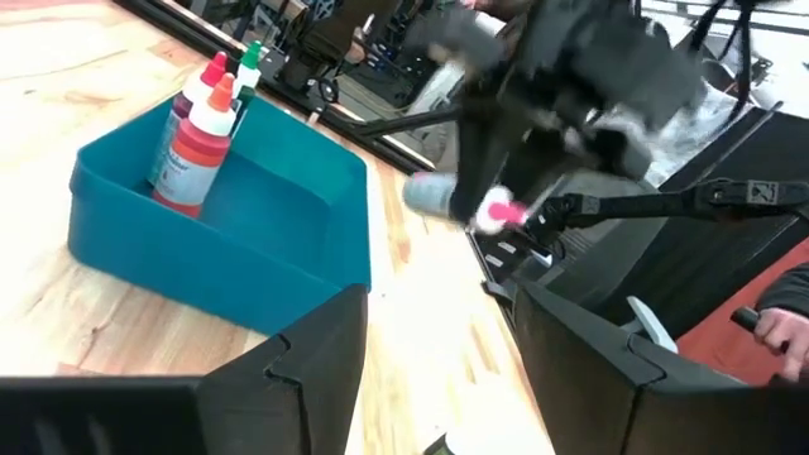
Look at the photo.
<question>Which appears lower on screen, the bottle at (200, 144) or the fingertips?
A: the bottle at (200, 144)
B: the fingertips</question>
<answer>B</answer>
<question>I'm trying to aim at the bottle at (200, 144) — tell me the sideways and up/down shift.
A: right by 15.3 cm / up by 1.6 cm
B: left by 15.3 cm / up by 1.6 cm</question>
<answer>B</answer>
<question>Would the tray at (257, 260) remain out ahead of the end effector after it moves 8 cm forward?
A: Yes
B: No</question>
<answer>A</answer>
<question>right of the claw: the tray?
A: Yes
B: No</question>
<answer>B</answer>
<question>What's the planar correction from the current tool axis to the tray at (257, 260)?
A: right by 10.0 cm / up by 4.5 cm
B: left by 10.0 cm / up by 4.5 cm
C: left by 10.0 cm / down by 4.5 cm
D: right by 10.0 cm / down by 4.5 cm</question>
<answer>C</answer>
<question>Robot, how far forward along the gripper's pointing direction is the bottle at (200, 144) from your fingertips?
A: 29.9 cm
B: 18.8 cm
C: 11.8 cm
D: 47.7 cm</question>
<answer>B</answer>
